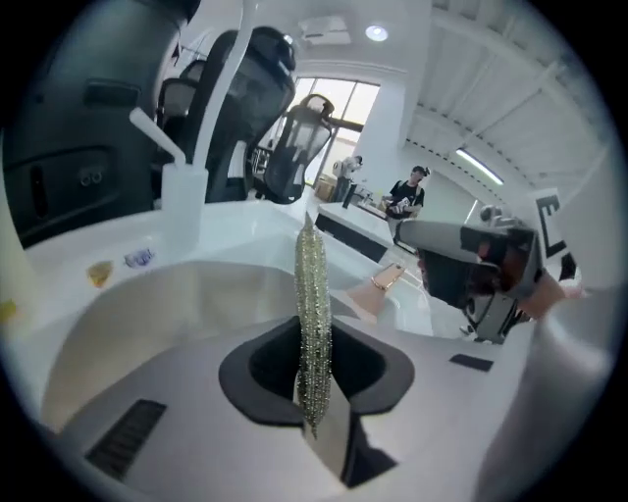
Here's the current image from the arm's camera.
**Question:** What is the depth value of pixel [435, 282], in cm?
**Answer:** 13.6

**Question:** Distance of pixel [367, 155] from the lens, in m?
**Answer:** 3.680

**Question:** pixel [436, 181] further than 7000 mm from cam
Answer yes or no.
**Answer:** no

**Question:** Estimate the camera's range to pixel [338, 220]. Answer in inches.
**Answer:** 27.7

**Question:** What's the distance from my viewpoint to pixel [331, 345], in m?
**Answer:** 0.080

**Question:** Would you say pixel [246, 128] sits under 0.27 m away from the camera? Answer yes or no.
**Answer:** no

